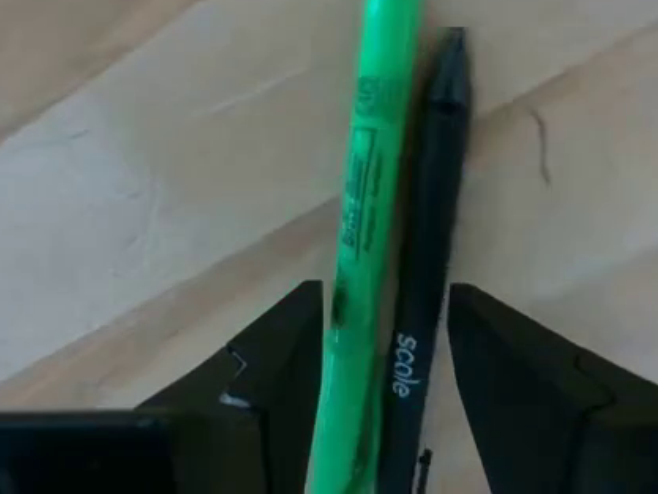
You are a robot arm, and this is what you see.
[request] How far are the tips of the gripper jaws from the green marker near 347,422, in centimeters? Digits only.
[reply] 2.9
